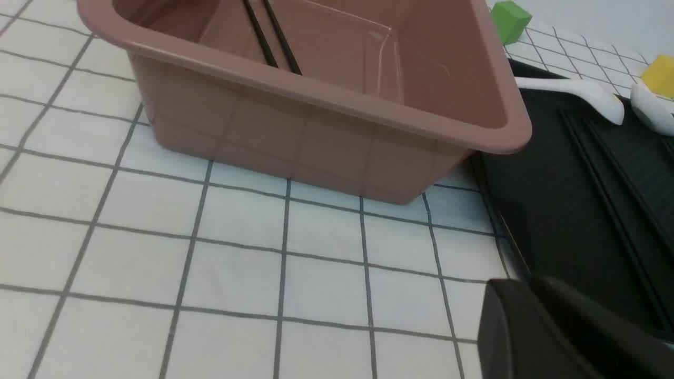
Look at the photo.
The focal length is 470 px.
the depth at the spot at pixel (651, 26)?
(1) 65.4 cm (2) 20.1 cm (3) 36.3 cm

(1)

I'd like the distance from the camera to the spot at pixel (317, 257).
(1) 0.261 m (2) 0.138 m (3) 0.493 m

(1)

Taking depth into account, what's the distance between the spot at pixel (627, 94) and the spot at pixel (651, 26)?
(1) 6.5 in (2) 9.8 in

(1)

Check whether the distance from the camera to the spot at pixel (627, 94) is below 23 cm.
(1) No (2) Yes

(1)

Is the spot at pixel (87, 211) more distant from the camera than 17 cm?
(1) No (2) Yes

(2)

